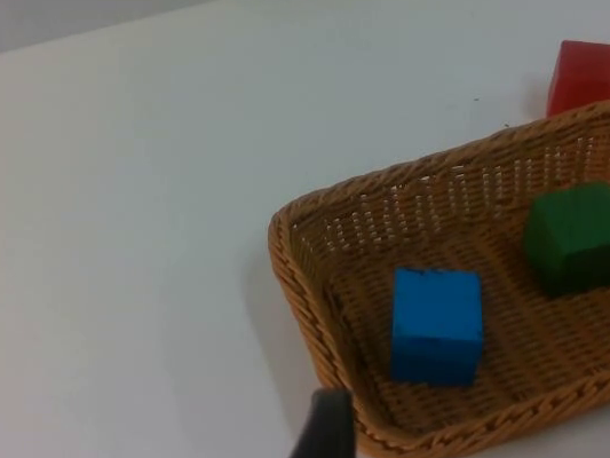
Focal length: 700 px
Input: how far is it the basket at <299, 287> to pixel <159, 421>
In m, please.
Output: 0.119 m
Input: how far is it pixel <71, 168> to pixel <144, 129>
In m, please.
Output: 0.072 m
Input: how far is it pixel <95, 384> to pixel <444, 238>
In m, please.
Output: 0.255 m
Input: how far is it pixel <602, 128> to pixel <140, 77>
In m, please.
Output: 0.409 m
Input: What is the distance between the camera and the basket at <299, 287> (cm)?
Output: 41.5 cm
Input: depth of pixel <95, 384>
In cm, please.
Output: 44.8 cm
